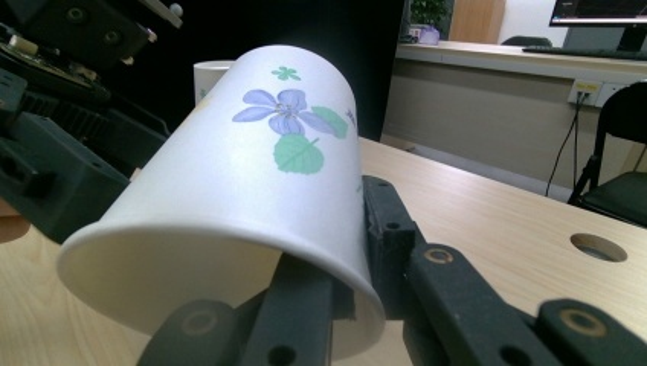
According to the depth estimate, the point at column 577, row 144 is 1.2 meters from the camera.
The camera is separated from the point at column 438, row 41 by 1.8 meters.
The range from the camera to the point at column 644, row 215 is 0.8 meters.
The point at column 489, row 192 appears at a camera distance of 0.5 meters.
